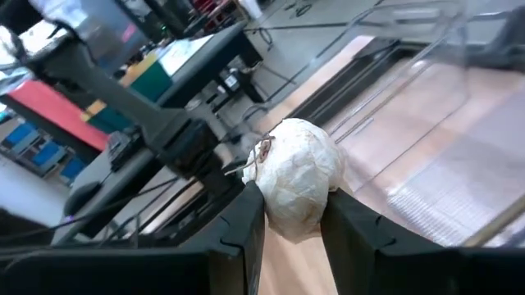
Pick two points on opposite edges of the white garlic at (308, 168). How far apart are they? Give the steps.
True size ≈ 3.8 cm
Edge pixels: (266, 208), (335, 143)
Size in the image = sqrt((335 - 266)^2 + (208 - 143)^2) = 95 px
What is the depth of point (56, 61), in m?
0.389
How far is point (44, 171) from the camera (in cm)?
412.2
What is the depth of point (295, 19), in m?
4.113
